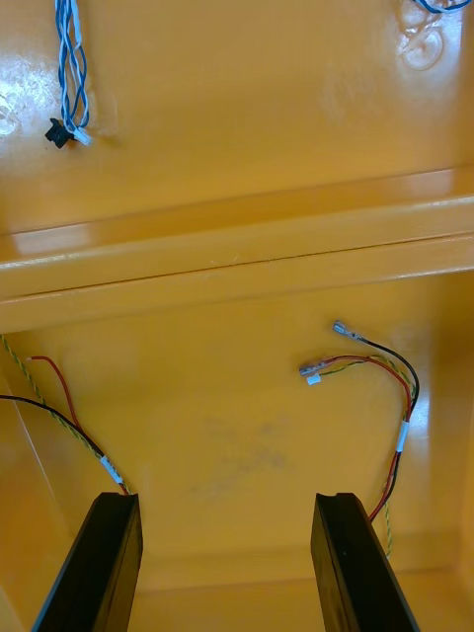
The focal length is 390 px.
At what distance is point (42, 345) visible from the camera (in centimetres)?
23.9

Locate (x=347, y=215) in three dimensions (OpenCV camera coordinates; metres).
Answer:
(0.045, -0.038, 0.148)

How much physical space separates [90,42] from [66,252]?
105mm

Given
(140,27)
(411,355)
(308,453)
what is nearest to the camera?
(140,27)

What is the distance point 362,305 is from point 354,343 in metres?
0.025

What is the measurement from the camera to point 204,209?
197 mm

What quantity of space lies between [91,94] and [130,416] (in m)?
0.188

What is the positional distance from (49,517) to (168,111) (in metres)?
0.284

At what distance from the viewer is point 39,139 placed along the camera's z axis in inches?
7.72

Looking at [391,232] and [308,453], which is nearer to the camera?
[391,232]

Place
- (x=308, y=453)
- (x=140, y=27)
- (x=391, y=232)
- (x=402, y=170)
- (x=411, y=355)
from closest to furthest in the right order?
(x=391, y=232), (x=140, y=27), (x=402, y=170), (x=411, y=355), (x=308, y=453)

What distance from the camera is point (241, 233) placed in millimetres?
152

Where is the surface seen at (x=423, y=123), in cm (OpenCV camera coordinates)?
(9.8, -9.6, 19.3)

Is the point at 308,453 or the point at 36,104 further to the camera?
the point at 308,453

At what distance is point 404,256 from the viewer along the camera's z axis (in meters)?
0.153

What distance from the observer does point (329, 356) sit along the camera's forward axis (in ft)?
0.792

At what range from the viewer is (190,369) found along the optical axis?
245 mm

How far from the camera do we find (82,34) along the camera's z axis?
178 mm

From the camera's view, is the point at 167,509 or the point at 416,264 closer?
the point at 416,264

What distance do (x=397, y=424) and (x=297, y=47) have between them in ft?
0.749

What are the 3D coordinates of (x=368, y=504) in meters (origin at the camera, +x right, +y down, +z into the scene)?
(0.104, 0.140, 0.287)

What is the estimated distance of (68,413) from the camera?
0.257m

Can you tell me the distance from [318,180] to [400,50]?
68mm
